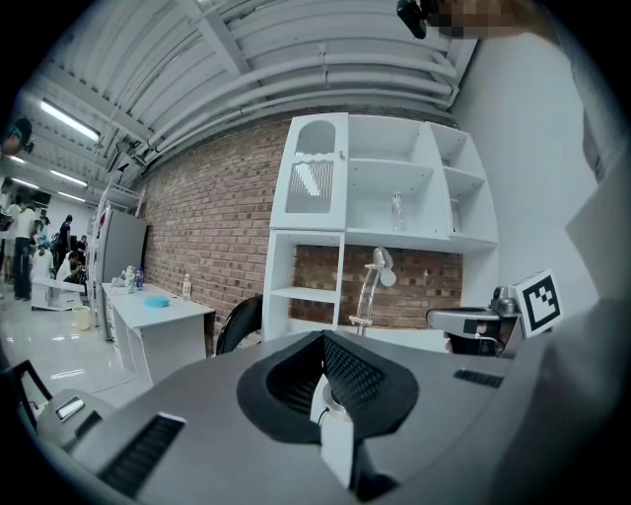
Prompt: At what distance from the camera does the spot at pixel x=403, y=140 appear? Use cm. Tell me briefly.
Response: That's 65.4 centimeters.

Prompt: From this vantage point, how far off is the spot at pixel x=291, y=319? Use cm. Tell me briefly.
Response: Roughly 74.2 centimeters.

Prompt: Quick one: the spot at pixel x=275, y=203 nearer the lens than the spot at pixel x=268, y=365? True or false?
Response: false

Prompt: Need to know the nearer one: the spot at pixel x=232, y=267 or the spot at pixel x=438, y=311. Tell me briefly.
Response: That would be the spot at pixel x=438, y=311.

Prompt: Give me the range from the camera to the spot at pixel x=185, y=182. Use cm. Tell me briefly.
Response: Depth: 118.6 centimeters.

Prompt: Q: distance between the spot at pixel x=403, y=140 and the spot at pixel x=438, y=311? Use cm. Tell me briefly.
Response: About 93.2 centimeters apart.

